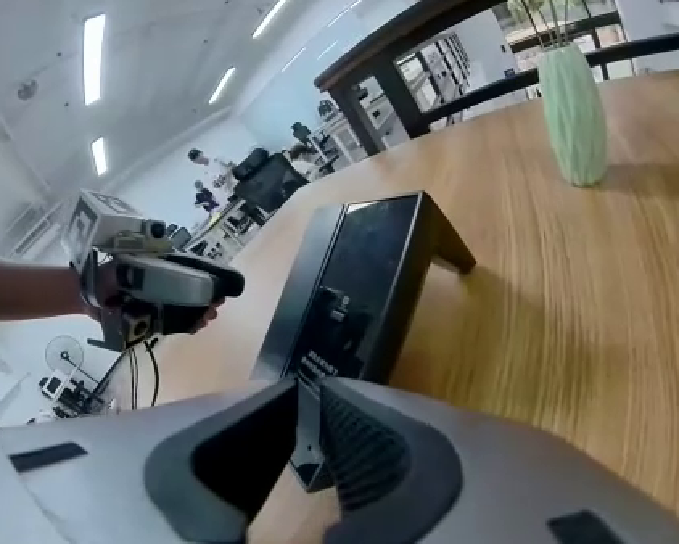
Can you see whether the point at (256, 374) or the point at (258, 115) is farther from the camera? point at (258, 115)
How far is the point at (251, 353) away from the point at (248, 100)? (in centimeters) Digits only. 617.0
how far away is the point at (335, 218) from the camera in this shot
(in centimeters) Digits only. 19.2
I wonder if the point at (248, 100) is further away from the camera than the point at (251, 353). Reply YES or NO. YES
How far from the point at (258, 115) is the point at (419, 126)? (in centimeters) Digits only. 567.3
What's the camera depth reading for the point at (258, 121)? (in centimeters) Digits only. 485.6
